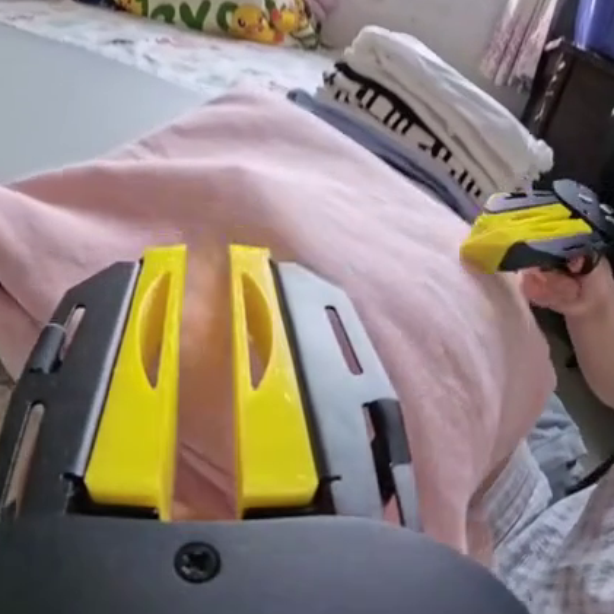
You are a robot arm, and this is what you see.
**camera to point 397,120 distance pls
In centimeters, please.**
86.8 centimeters

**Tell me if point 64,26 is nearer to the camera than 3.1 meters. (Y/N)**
Y

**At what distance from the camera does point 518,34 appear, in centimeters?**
181.1 centimeters

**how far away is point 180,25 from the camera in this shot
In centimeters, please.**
179.5 centimeters

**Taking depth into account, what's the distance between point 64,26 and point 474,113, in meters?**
1.635 meters

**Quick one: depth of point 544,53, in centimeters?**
172.5 centimeters

